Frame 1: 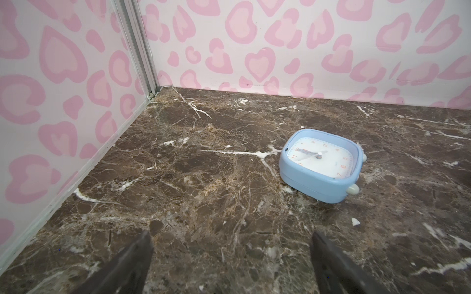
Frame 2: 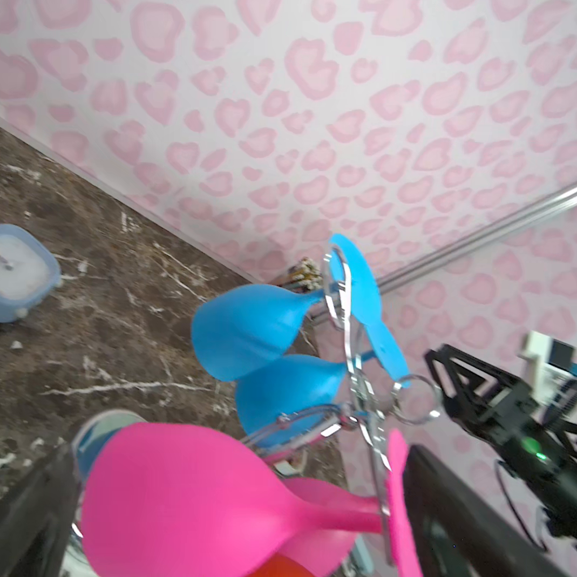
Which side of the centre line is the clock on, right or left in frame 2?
left

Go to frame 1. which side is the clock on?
right

